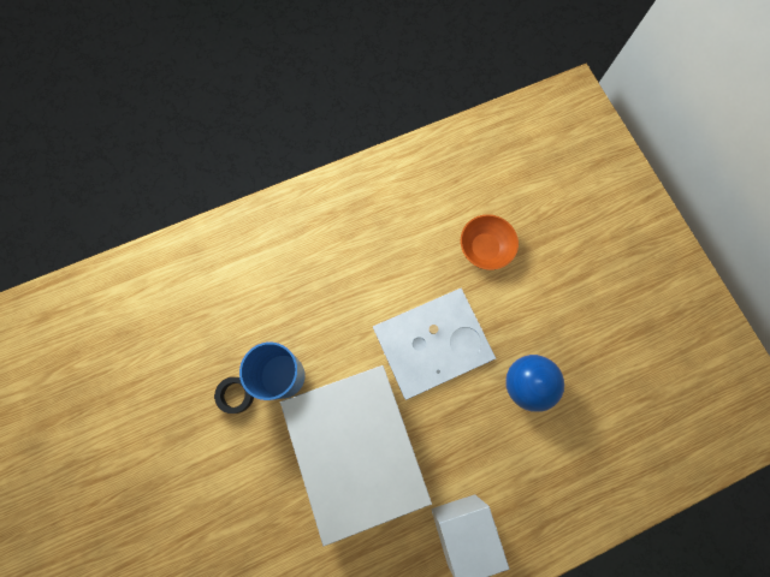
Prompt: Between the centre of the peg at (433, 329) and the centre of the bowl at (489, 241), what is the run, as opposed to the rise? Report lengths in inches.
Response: 5.8

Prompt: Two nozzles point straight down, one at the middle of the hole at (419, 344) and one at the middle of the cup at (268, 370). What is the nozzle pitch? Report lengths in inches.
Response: 7.5

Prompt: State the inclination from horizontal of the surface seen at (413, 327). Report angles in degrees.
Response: 0

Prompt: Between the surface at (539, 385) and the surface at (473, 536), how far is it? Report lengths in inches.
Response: 7.5

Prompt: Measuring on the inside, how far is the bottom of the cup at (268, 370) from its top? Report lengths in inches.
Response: 3.6

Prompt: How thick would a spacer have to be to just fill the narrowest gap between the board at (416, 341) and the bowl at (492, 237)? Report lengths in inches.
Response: 1.4

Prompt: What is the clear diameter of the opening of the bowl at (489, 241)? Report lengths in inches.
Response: 3.1

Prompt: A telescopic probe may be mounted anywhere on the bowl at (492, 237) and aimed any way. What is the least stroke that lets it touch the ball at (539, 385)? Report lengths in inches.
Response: 4.9

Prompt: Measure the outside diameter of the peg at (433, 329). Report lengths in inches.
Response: 0.5

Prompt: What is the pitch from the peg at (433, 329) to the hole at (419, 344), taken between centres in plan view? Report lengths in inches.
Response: 1.1

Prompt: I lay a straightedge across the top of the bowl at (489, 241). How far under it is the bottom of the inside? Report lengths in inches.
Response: 0.9

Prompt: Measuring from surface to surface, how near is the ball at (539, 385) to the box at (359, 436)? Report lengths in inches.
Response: 5.6

